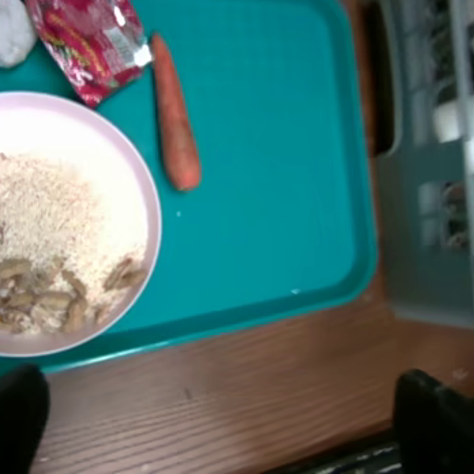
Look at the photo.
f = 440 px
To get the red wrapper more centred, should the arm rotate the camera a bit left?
Yes
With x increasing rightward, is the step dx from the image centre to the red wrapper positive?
No
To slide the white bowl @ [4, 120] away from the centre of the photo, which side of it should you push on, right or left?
Right
